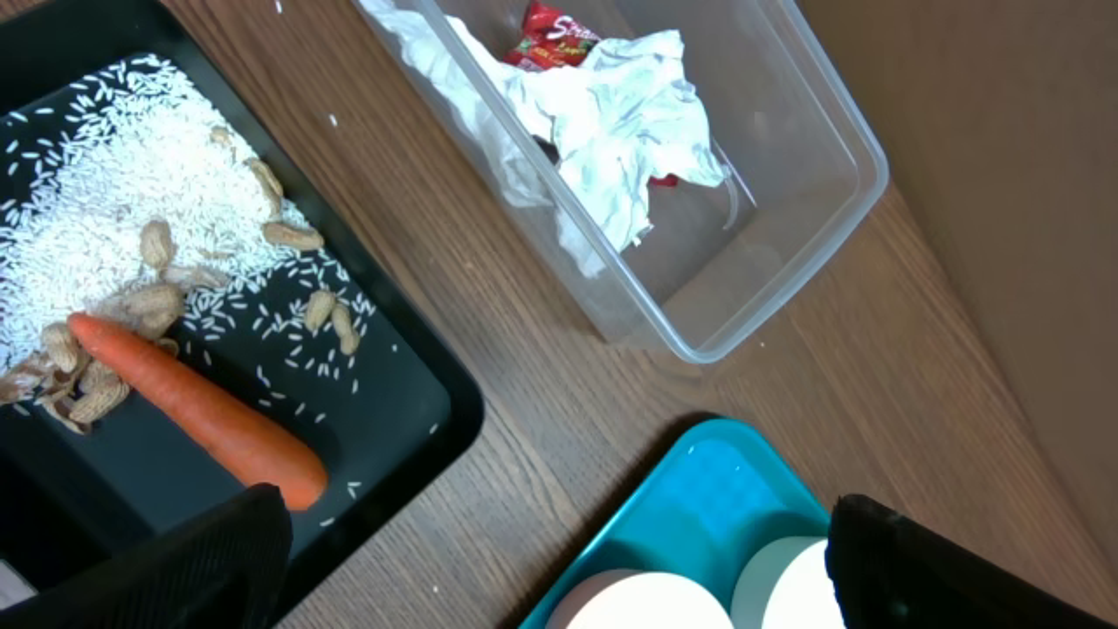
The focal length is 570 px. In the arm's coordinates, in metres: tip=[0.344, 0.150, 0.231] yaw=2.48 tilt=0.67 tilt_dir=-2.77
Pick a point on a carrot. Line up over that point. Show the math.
Carrot: at (254, 448)
Where the gripper would land: (398, 420)
Gap right in the image ≈ -0.068 m
Gap up in the image ≈ -0.010 m
Image right, in the arm's axes = (cos(yaw), sin(yaw)) = (cos(2.48), sin(2.48)) = (-0.789, 0.614)
Image up, in the arm's axes = (-sin(yaw), cos(yaw)) = (-0.614, -0.789)
Move = gap right × image right + gap up × image up = -0.068 × (-0.789, 0.614) + (-0.010) × (-0.614, -0.789) = (0.060, -0.034) m
Goal = tip + move = (0.344, 0.150) + (0.060, -0.034) = (0.404, 0.116) m
Length of the move = √(0.060² + (-0.034)²) = 0.069 m
Lined up before moving (within 0.02 m)? 0.069 ≥ 0.02, so no
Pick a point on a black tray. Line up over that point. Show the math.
Black tray: at (98, 490)
Where the gripper would land: (398, 420)
Gap right in the image ≈ -0.136 m
Gap up in the image ≈ -0.030 m
Image right, in the arm's axes = (cos(yaw), sin(yaw)) = (cos(2.48), sin(2.48)) = (-0.789, 0.614)
Image up, in the arm's axes = (-sin(yaw), cos(yaw)) = (-0.614, -0.789)
Move = gap right × image right + gap up × image up = -0.136 × (-0.789, 0.614) + (-0.030) × (-0.614, -0.789) = (0.126, -0.060) m
Goal = tip + move = (0.344, 0.150) + (0.126, -0.060) = (0.470, 0.090) m
Length of the move = √(0.126² + (-0.060)²) = 0.140 m
Lined up before moving (within 0.02 m)? 0.140 ≥ 0.02, so no
